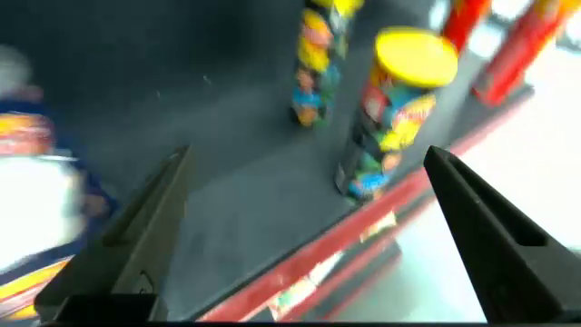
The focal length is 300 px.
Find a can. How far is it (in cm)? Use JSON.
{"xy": [328, 14], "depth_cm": 34.4}
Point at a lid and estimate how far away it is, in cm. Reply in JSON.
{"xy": [416, 54], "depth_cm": 26.7}
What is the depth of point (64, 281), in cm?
6.9
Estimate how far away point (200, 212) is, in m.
0.389
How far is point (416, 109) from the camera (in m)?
0.281
